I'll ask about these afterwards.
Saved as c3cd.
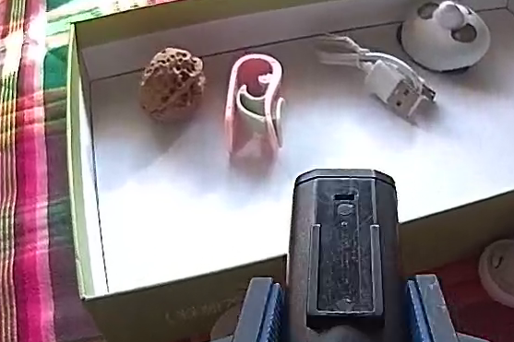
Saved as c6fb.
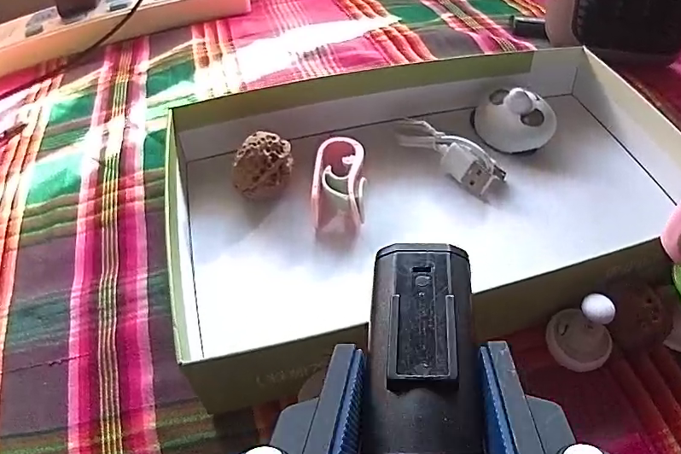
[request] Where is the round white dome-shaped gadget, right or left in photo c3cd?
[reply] Right
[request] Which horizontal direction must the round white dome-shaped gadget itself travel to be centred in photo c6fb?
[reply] Left
